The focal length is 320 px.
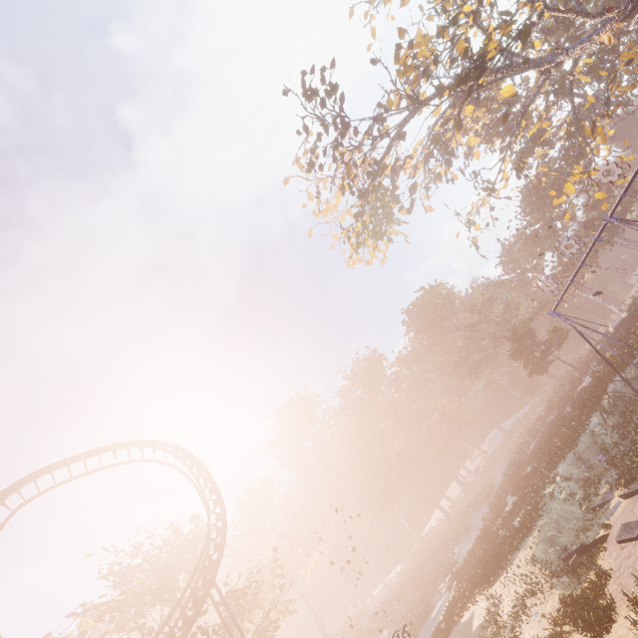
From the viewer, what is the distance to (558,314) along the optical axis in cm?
1747

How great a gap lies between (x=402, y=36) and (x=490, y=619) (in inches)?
1295

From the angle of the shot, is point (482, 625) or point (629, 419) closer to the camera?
point (482, 625)

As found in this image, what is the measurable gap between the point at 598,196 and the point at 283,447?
7069 centimetres

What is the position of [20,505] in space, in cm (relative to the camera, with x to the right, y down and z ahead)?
(-1846, 1155, 1972)

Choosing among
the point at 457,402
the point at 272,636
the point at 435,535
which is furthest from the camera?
the point at 457,402

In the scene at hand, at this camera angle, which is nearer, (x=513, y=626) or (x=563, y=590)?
(x=563, y=590)

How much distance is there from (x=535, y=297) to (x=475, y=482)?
43.6 meters

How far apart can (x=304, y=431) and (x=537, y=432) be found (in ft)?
143

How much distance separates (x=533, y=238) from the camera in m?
47.3

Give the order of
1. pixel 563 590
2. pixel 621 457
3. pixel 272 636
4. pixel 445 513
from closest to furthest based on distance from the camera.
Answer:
pixel 563 590
pixel 621 457
pixel 272 636
pixel 445 513

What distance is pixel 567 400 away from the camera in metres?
34.7

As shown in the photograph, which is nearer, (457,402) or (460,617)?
(460,617)

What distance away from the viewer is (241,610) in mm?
22859

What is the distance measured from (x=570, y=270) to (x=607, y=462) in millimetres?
42212

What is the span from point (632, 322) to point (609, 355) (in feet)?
28.4

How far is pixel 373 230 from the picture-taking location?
2650cm

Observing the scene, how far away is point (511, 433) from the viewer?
227ft

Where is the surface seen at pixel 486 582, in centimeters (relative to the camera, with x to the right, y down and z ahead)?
(1015, 1594, 1928)

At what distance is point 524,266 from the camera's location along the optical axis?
56906 mm

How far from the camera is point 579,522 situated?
15633 millimetres

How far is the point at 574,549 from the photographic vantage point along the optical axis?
13281 mm

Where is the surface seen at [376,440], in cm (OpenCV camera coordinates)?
(1128, 2383, 6275)
